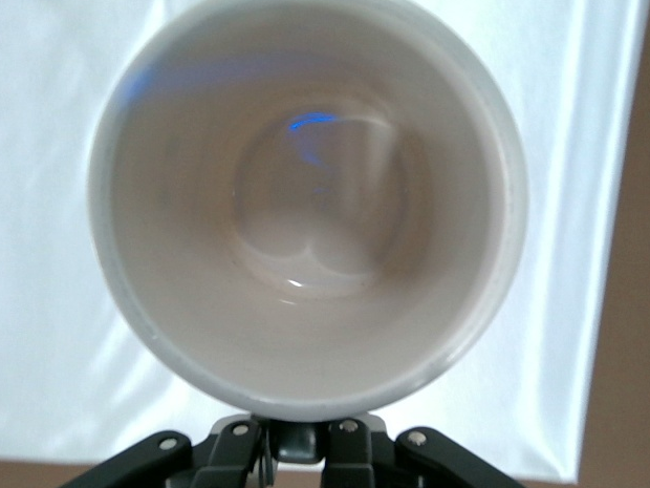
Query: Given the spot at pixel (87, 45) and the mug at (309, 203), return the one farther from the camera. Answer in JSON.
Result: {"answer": "spot at pixel (87, 45)"}
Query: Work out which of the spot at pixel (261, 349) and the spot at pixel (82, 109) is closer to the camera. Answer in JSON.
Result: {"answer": "spot at pixel (261, 349)"}
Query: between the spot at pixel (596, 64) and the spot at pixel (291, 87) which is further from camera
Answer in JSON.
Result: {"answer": "spot at pixel (596, 64)"}
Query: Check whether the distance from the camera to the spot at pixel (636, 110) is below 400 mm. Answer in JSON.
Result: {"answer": true}
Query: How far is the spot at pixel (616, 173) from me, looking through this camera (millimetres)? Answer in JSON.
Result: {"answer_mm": 304}
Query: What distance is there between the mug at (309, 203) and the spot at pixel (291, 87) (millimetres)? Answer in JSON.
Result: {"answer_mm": 47}
